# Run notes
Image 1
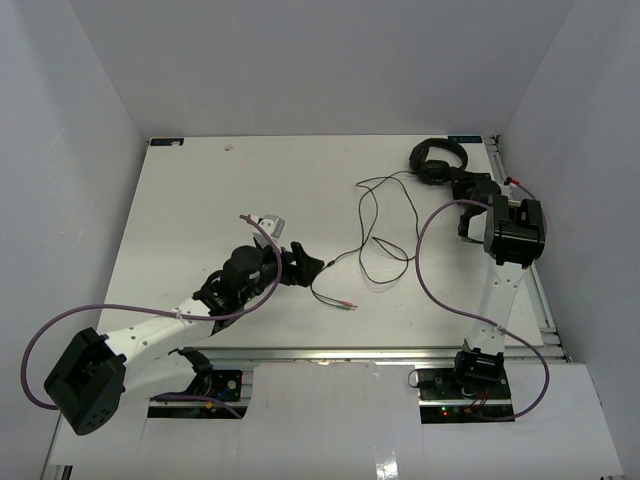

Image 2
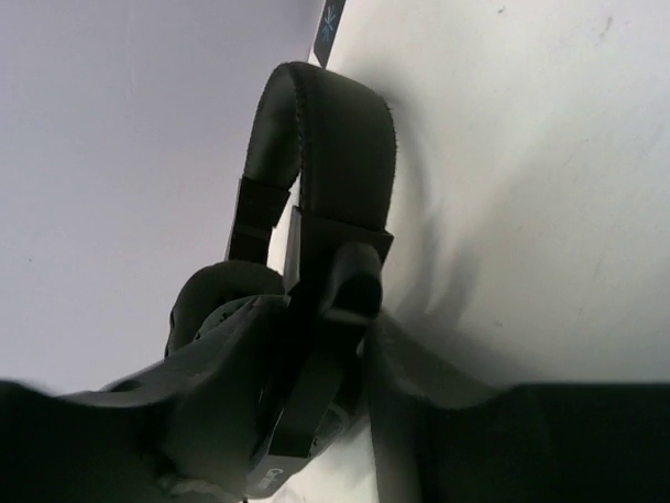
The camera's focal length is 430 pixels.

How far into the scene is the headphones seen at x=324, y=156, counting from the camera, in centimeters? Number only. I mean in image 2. 11.5
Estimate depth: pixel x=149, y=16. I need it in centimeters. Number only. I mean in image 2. 24.3
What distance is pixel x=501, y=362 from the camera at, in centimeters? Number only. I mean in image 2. 10.6
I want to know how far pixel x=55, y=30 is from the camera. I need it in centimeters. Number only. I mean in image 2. 23.7
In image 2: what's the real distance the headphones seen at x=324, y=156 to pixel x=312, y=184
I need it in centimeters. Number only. 0.8
